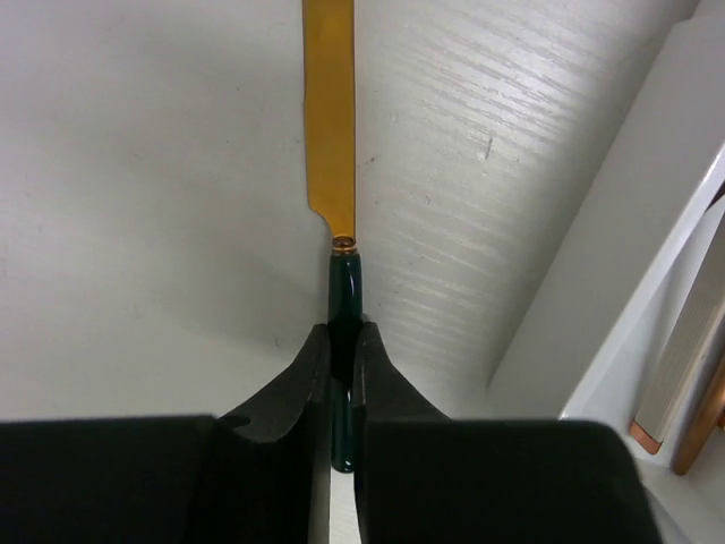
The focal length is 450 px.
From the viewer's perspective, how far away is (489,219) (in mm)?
137

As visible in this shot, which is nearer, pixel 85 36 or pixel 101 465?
pixel 101 465

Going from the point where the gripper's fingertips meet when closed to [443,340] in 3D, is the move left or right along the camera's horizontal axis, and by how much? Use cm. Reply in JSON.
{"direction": "right", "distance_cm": 3.2}

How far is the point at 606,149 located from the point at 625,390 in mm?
82

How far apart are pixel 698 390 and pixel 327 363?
5.11 inches

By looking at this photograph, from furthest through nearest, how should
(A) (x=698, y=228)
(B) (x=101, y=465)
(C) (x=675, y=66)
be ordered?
(A) (x=698, y=228)
(C) (x=675, y=66)
(B) (x=101, y=465)

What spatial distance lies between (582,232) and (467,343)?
5.1cm

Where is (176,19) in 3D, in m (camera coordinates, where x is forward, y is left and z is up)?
(0.121, 0.052, 0.070)

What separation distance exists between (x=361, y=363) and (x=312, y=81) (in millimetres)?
79

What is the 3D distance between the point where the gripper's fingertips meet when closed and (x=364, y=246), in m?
0.030

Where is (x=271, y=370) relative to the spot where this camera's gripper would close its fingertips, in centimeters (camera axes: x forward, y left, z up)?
(0.8, 2.8, -1.4)

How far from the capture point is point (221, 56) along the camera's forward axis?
0.407ft

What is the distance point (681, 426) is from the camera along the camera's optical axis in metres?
0.155

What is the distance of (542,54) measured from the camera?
0.122 m

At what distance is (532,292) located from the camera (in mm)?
145

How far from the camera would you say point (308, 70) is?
124 mm

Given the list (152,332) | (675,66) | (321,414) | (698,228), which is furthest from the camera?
(152,332)

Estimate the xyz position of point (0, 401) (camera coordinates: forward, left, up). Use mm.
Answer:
(164, 135, -47)

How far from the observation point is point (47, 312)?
15.1cm

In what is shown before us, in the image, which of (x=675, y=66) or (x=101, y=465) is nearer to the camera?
(x=101, y=465)

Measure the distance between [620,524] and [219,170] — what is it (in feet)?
0.429

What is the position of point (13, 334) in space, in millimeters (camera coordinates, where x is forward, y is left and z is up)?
(154, 123, -21)

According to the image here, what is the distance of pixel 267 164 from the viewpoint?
134mm

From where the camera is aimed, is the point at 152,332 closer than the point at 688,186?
No

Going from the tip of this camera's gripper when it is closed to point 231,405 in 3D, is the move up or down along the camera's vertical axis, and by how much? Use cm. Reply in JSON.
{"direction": "down", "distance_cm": 2.8}

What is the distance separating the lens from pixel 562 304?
0.128 m
